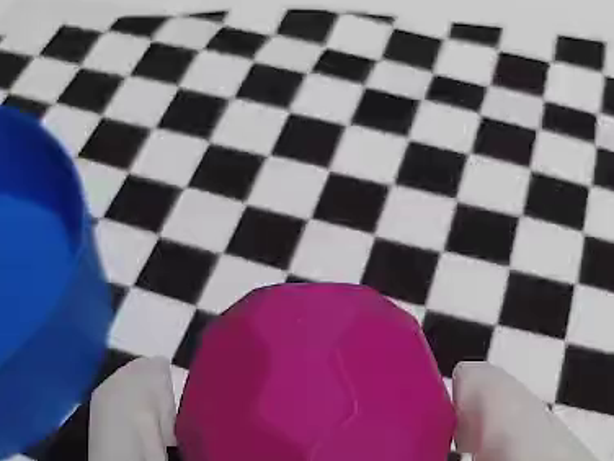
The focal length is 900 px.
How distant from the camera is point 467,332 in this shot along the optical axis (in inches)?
9.51

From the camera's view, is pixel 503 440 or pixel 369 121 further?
pixel 369 121

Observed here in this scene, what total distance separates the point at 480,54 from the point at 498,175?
0.206 feet

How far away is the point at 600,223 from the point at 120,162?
15.2 centimetres

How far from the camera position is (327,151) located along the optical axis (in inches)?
11.20

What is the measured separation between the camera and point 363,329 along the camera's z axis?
117 millimetres

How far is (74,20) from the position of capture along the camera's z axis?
13.00 inches

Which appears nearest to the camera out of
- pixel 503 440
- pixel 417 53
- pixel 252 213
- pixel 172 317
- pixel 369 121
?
pixel 503 440

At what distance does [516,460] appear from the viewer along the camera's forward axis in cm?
9.4

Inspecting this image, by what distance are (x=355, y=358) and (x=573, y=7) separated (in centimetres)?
26.7

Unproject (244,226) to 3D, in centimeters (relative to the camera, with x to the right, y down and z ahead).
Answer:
(-1.9, -0.1, 26.7)

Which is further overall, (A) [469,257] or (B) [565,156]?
(B) [565,156]

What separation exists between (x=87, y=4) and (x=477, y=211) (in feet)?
0.58

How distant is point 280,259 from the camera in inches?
10.18

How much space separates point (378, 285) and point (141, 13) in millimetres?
153

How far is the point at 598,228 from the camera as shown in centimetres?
26.4

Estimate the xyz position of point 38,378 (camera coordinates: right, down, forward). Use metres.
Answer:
(-0.065, 0.035, 0.205)

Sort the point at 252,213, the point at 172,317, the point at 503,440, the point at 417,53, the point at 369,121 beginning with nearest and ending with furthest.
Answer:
1. the point at 503,440
2. the point at 172,317
3. the point at 252,213
4. the point at 369,121
5. the point at 417,53

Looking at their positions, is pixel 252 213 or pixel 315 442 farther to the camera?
pixel 252 213

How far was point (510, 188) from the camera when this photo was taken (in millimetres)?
274

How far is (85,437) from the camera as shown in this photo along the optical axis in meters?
0.10

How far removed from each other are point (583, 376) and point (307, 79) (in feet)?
0.46

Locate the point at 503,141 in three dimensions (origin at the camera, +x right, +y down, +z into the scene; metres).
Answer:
(0.064, -0.029, 0.287)
